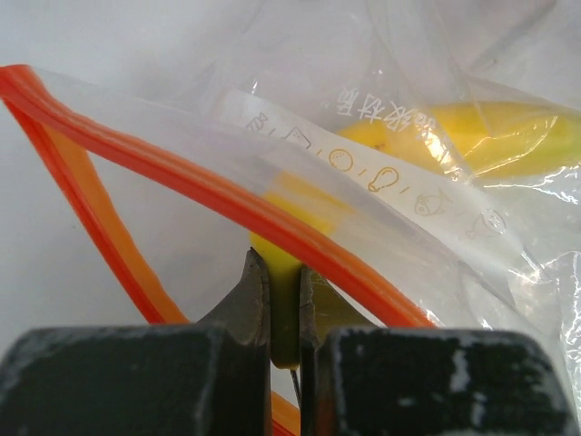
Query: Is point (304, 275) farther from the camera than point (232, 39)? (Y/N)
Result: N
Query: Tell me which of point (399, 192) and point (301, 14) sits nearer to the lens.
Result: point (399, 192)
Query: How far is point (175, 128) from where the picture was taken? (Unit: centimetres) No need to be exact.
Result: 19 cm
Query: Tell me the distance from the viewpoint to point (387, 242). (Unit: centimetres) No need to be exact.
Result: 17 cm
